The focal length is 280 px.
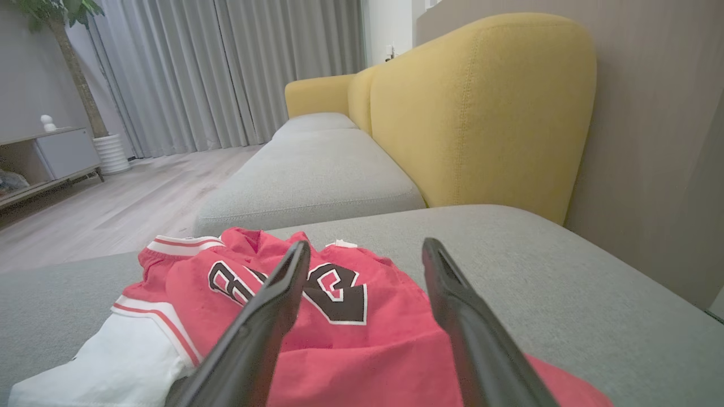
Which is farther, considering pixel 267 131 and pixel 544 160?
pixel 267 131

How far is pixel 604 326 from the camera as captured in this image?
242 mm

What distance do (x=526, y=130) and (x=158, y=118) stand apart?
3.86 m

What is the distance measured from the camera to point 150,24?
9.068 ft

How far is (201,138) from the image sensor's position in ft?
10.79

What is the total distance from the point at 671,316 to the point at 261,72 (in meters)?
3.68

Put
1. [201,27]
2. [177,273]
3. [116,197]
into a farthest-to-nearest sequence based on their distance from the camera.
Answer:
[201,27] > [116,197] > [177,273]

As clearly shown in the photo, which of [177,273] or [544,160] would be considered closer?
[177,273]

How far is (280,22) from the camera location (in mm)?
2938

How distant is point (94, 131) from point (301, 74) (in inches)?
83.87

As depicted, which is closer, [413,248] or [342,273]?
[342,273]

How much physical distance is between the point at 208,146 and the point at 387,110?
9.946 feet

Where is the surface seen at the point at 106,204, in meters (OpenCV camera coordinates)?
(-1.737, -0.149, 1.836)

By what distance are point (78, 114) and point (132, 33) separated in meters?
1.03

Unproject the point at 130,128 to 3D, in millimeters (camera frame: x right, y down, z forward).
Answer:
(-2666, -1126, 3126)

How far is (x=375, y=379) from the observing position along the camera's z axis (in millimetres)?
167

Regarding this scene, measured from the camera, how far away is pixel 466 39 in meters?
0.51

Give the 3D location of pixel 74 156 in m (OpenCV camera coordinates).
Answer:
(-2.269, -0.552, 2.099)

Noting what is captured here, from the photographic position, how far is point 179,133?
3.23 meters

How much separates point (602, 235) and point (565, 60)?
1.199ft

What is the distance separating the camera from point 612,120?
1.746ft

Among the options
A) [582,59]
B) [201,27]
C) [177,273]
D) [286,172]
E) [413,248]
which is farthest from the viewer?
[201,27]

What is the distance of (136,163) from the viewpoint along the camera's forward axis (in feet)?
9.97
